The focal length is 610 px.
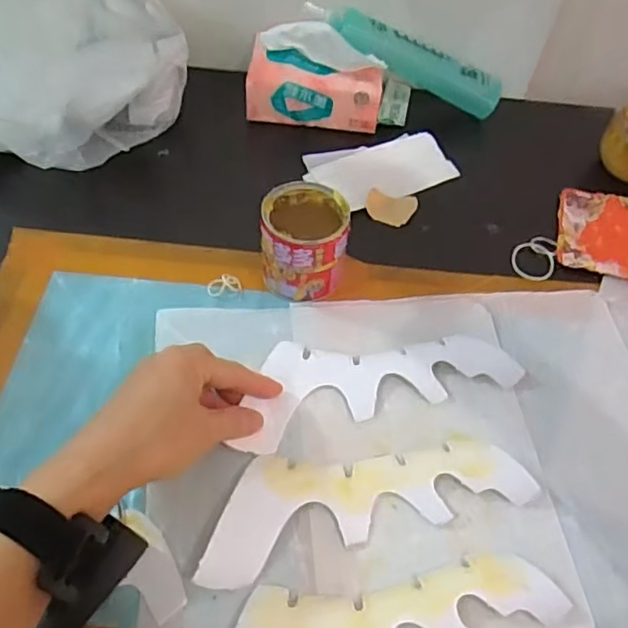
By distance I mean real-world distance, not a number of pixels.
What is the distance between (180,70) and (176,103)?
3.1cm

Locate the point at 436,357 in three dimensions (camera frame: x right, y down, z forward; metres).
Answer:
(0.090, 0.032, 0.448)

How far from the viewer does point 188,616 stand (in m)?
0.342

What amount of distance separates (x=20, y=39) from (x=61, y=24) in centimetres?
3.4

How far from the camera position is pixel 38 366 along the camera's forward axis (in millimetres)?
428

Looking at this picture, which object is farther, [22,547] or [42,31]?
[42,31]

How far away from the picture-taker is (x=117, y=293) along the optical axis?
0.472 metres

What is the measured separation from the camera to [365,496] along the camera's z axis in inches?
15.11

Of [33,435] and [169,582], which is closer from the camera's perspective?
[169,582]

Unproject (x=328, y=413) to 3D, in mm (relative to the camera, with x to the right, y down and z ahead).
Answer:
(10, 70, 423)

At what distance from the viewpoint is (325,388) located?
433 mm

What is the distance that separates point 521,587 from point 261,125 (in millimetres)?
468

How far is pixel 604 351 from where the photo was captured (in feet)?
1.529

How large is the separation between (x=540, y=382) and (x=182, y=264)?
29.6 centimetres

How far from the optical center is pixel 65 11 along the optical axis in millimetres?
482

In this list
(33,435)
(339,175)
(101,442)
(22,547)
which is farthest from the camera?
(339,175)

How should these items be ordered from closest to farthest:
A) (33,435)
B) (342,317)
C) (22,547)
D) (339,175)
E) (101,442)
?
1. (22,547)
2. (101,442)
3. (33,435)
4. (342,317)
5. (339,175)

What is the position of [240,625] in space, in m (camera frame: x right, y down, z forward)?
(-0.040, 0.171, 0.333)

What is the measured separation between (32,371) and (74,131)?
0.219 metres

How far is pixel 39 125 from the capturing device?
50.2 centimetres

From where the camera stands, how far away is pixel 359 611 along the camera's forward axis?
343 mm

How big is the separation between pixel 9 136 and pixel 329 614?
0.435 m

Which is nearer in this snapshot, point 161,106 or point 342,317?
point 342,317
